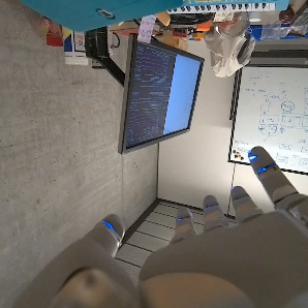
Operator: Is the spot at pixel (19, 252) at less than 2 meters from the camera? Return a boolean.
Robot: true
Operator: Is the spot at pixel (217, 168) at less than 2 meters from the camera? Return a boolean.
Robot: false
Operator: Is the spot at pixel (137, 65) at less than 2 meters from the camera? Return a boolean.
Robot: true
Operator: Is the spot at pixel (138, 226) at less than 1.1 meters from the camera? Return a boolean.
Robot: false
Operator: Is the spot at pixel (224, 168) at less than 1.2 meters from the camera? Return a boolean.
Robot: false
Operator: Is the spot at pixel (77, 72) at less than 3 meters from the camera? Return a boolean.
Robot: true
